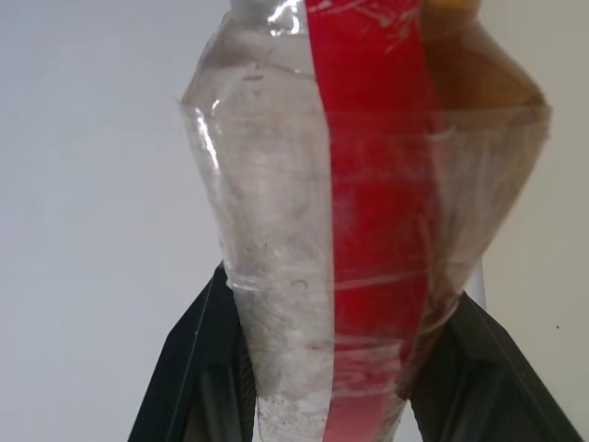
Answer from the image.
**Question:** need distance the surface at (x=282, y=423) to the surface at (x=176, y=369)
Report lengths in millimeters.
**Answer:** 31 mm.

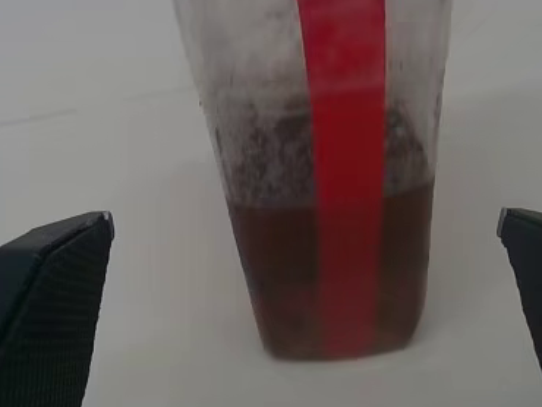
**Question:** need distance the drink at (x=334, y=270) to the surface at (x=421, y=223)
Report lengths in millimeters.
**Answer:** 23 mm.

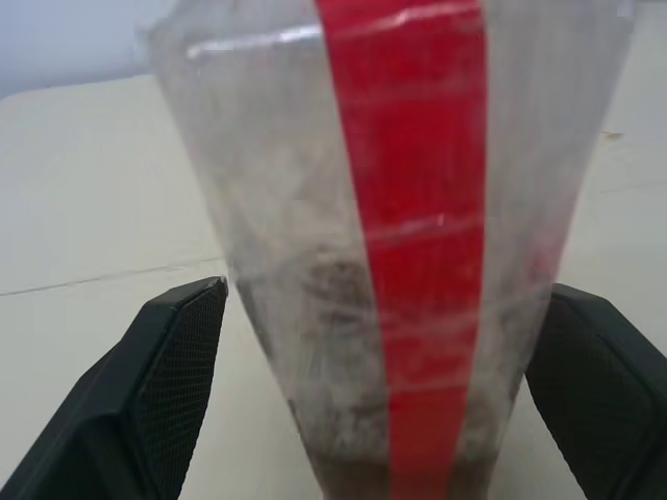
**Question:** need distance the surface at (x=155, y=354) to the surface at (x=168, y=358)
Report lengths in millimeters.
**Answer:** 3 mm.

